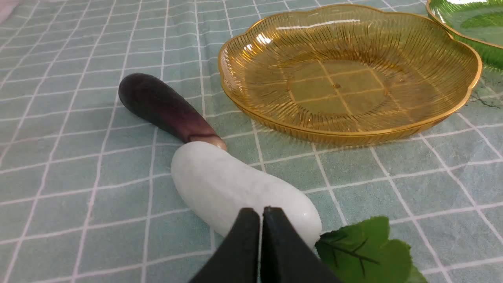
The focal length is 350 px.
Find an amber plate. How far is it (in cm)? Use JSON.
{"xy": [348, 75], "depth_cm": 39.8}
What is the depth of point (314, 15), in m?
0.437
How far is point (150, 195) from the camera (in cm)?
28.8
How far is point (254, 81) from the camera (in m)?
0.399
